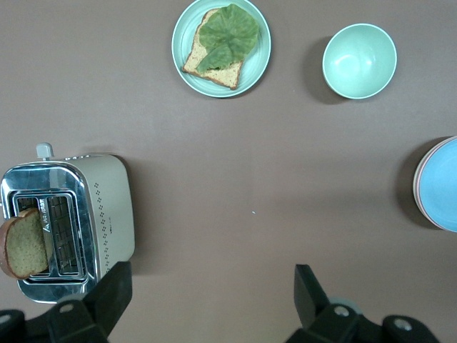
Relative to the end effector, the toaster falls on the left.
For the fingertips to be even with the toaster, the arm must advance 283 mm.
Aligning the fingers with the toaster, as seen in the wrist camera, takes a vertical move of 7 mm up.
